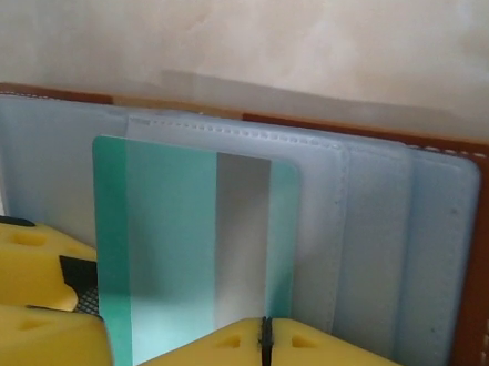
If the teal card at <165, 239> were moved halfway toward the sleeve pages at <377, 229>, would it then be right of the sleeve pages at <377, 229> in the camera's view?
No.
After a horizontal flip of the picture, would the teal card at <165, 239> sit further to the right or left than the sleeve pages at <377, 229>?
Right.
